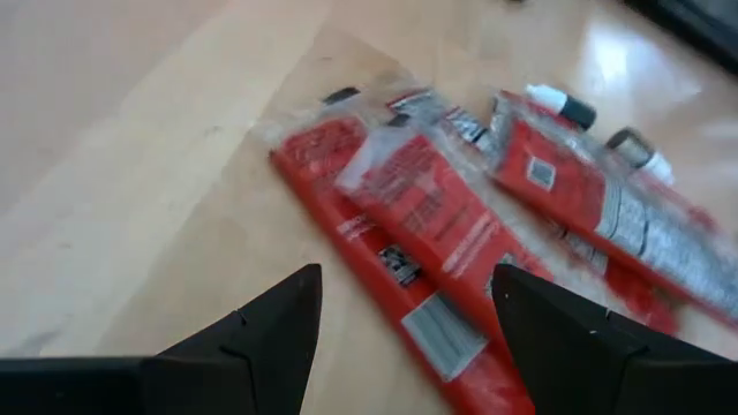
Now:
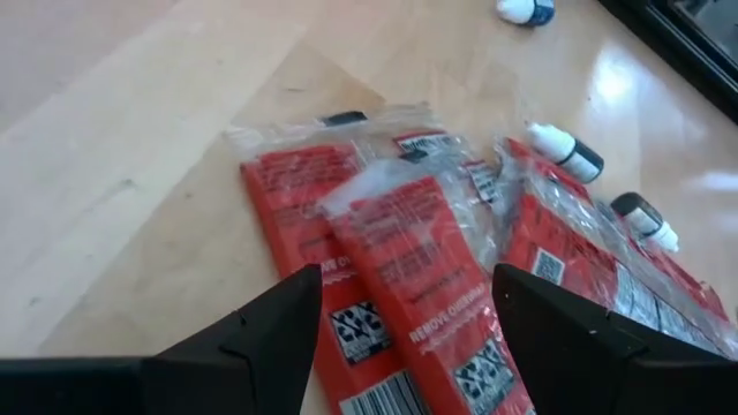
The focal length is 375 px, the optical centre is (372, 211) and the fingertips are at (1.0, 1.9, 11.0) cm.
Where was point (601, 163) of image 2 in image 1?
[594, 112]
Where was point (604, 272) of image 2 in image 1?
[594, 180]
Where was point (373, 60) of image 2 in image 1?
[386, 32]
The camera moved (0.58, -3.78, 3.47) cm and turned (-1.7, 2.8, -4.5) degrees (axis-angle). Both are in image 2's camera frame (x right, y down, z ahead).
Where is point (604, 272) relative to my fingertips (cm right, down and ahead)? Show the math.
In image 1: (594, 180)
Lens distortion: small
Corrected for the turn = (594, 180) rotated by (1.7, -2.8, 4.5) degrees = (573, 186)
Disparity in y = 186 - 272 = -86 px
Pixels from centre = 186 - 211 = -25 px
Depth = (focal length * move down - pixels from centre * move ahead) / disparity = (375 * (-3.78) - (-25) * 3.47) / (-86) = (-1417.5 - (-86.75)) / (-86) = -1330.75 / (-86) = 15.5 cm
Right of the camera = (x - centre x) * depth / focal length = (604 - 372) * 15.5 / 375 = 9.6 cm
Down from the camera = (y - centre y) * depth / focal length = (272 - 211) * 15.5 / 375 = 2.5 cm
Offset = (right, down, depth) - fingertips = (9.6, 2.5, 15.5) - (1.0, 1.9, 11.0) = (8.6, 0.6, 4.5) cm
Is that point where the fingertips would close? no
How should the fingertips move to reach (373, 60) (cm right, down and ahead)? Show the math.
In image 1: (386, 32)
Lens distortion: small
Corrected for the turn = (386, 32) rotated by (1.7, -2.8, 4.5) degrees = (382, 19)
Disparity in y = 19 - 60 = -41 px
Pixels from centre = 19 - 211 = -192 px
Depth = (focal length * move down - pixels from centre * move ahead) / disparity = (375 * (-3.78) - (-192) * 3.47) / (-41) = (-1417.5 - (-666.24)) / (-41) = -751.26 / (-41) = 18.3 cm
Right of the camera = (x - centre x) * depth / focal length = (373 - 372) * 18.3 / 375 = 0.0 cm
Down from the camera = (y - centre y) * depth / focal length = (60 - 211) * 18.3 / 375 = -7.4 cm
Offset = (right, down, depth) - fingertips = (0.0, -7.4, 18.3) - (1.0, 1.9, 11.0) = (-1.0, -9.3, 7.3) cm
Is that point where the fingertips would close? no
